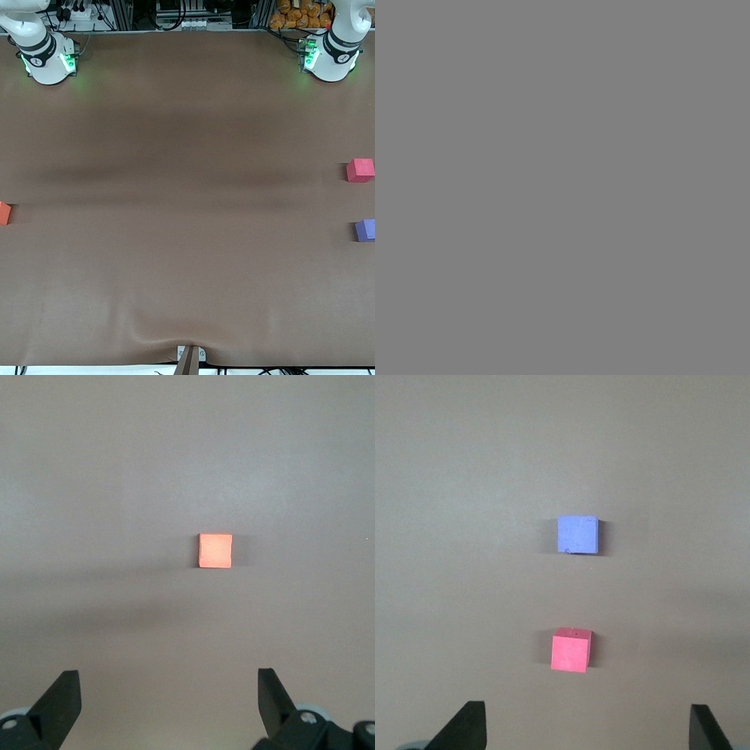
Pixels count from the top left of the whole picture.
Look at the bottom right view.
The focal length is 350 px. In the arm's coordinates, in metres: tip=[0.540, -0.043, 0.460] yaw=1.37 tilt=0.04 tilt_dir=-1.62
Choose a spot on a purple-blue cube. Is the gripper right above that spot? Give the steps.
Purple-blue cube: at (579, 534)
Spot straight below the gripper: (613, 603)
Offset right in the picture: about -0.051 m
Offset up in the picture: about 0.119 m
Picture right, in the arm's axes = (cos(yaw), sin(yaw)) = (cos(1.37), sin(1.37)) = (0.199, 0.980)
Picture up, in the arm's axes = (-sin(yaw), cos(yaw)) = (-0.980, 0.199)
Move = offset right * picture right + offset up * picture up = -0.051 * (0.199, 0.980) + 0.119 * (-0.980, 0.199) = (-0.127, -0.026) m
New position = tip + move = (0.540, -0.043) + (-0.127, -0.026) = (0.413, -0.069) m
Length of the move = sqrt((-0.127)^2 + (-0.026)^2) = 0.130 m
Lined up (within 0.02 m)? 0.130 >= 0.02, so no
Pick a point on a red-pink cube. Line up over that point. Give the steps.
Red-pink cube: at (570, 649)
Spot straight below the gripper: (613, 603)
Offset right in the picture: about -0.074 m
Offset up in the picture: about -0.071 m
Picture right, in the arm's axes = (cos(yaw), sin(yaw)) = (cos(1.37), sin(1.37)) = (0.199, 0.980)
Picture up, in the arm's axes = (-sin(yaw), cos(yaw)) = (-0.980, 0.199)
Move = offset right * picture right + offset up * picture up = -0.074 * (0.199, 0.980) + (-0.071) * (-0.980, 0.199) = (0.055, -0.087) m
New position = tip + move = (0.540, -0.043) + (0.055, -0.087) = (0.595, -0.130) m
Length of the move = sqrt(0.055^2 + (-0.087)^2) = 0.103 m
Lined up before the move (within 0.02 m)? 0.103 >= 0.02, so no
